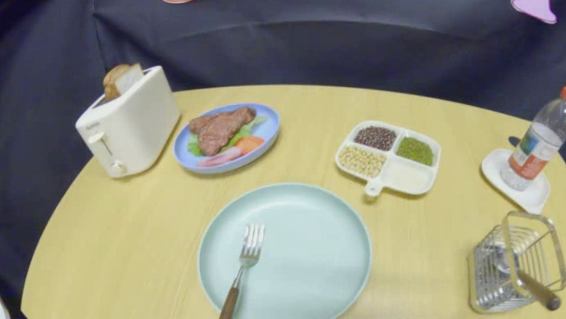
### Please compute the straight-line distance between the spot at (127, 292) and the spot at (536, 240). Measure in cm. Format: JSON
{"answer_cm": 53.3}

### Give a pixel on the fork, and its distance along the optical axis in cm. Format: JSON
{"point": [241, 273], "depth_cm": 27.1}

### Guess how far the spot at (323, 314) is from the lens. Measure in cm. Format: JSON
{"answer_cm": 22.1}

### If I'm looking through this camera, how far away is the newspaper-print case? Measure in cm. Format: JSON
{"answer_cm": null}

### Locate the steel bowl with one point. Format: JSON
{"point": null}

### Where in the image do you see a pale green plate, and how far from the camera (in cm)? Format: JSON
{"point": [319, 257], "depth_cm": 28.4}

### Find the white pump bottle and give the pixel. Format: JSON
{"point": null}

